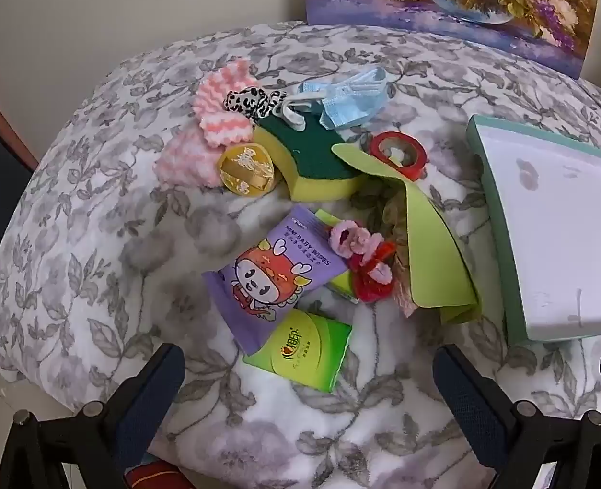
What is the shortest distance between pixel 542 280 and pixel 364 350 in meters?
0.17

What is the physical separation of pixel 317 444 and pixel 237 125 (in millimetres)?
267

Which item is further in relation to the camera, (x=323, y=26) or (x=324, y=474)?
(x=323, y=26)

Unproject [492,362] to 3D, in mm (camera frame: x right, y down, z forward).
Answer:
(147, 88, 177)

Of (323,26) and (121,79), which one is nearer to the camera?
(323,26)

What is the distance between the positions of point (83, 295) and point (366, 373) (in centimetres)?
29.2

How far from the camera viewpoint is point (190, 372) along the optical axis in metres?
0.21

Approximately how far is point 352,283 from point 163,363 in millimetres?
138

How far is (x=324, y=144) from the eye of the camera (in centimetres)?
24.1

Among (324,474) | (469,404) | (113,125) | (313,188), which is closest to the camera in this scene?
(469,404)

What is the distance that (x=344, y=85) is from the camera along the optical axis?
9.37 inches

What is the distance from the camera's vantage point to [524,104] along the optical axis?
300 mm

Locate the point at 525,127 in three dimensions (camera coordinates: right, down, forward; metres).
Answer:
(0.255, -0.138, 0.243)

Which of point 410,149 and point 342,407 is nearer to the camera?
point 342,407

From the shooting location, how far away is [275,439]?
17.6cm

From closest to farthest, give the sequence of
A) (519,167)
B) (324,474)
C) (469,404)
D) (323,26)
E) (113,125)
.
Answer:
(469,404)
(324,474)
(519,167)
(113,125)
(323,26)

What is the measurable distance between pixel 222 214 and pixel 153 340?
131mm

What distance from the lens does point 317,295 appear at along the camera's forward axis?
0.728 ft

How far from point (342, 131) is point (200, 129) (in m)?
0.15

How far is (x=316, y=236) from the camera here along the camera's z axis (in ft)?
0.67

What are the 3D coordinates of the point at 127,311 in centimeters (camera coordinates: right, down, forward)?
(-16.3, 6.1, 23.7)

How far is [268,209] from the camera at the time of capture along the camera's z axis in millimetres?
264

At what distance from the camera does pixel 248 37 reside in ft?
1.50
